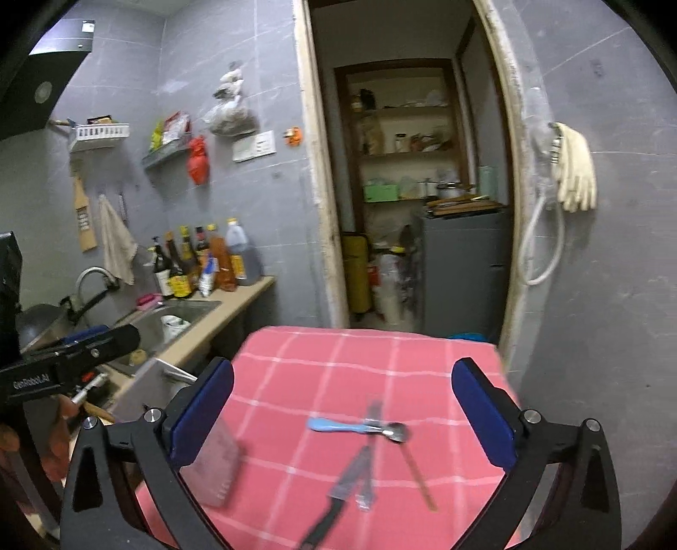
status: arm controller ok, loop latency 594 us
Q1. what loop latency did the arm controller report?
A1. The arm controller reported a loop latency of 594 us.

Q2. Who's closer to the camera, the spot at pixel (451, 432) or the caddy located at (216, 466)?
A2. The caddy located at (216, 466)

Q3. How far into the scene is the spot at pixel (509, 412), counting from the camera?
A3. Approx. 64mm

Q4. Along the viewing direction, how far away is the knife located at (339, 495)?
A4. Approx. 237mm

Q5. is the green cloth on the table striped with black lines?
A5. No, the cloth on the table is pinkish red with pale lines.

Q6. Which is at a greater distance from the camera, the spot at pixel (481, 171) or the spot at pixel (248, 433)?
A6. The spot at pixel (481, 171)

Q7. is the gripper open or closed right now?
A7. The gripper is open, with its two blue-padded fingers wide apart.

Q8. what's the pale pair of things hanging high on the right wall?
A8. They look like a pair of cream-coloured gloves.

